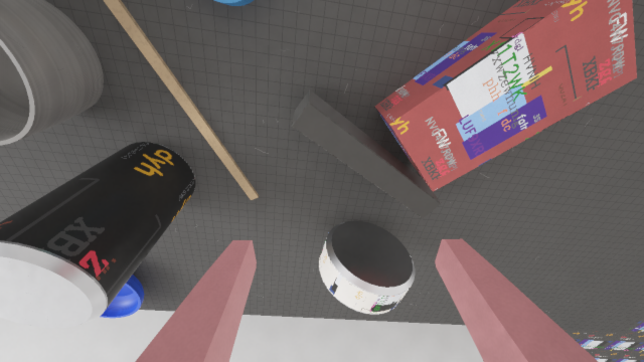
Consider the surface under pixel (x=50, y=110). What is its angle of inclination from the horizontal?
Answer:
88 degrees
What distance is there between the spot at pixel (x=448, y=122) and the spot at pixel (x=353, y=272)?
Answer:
5.1 inches
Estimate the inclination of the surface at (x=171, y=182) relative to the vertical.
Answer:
0 degrees
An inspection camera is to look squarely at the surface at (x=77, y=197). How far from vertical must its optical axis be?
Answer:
90 degrees
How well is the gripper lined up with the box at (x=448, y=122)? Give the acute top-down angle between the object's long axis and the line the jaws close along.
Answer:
37 degrees
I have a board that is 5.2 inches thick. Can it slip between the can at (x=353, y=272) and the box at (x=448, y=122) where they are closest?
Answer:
no
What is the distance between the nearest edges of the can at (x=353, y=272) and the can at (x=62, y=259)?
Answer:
5.0 inches
